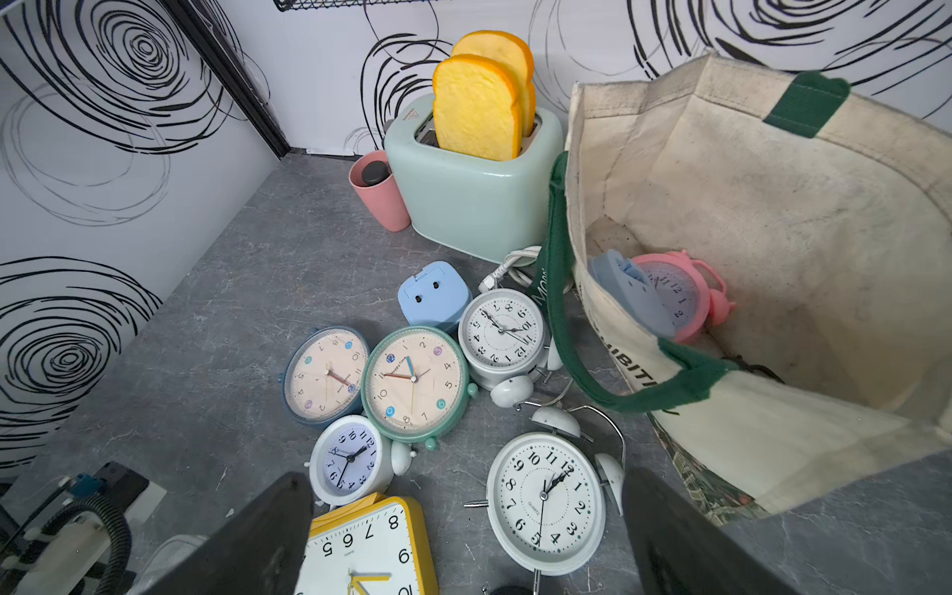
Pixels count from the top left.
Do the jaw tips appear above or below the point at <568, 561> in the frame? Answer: above
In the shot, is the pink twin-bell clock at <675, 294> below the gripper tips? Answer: no
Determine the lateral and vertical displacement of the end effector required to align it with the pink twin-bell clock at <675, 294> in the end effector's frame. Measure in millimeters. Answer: 233 millimeters to the right / 77 millimeters down
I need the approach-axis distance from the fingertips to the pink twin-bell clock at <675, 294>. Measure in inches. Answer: 10.8 inches
